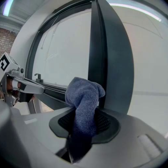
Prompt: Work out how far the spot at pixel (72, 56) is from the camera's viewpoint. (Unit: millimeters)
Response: 239

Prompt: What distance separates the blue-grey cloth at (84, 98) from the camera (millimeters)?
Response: 78

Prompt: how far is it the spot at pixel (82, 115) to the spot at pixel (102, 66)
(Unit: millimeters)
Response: 106

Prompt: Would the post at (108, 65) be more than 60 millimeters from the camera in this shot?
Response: yes

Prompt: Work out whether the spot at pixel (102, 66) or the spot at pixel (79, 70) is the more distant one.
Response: spot at pixel (79, 70)

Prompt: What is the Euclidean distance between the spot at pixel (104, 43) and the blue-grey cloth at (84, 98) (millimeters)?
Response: 131

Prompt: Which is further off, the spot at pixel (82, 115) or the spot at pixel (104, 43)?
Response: spot at pixel (104, 43)

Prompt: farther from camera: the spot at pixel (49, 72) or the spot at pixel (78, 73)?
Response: spot at pixel (49, 72)

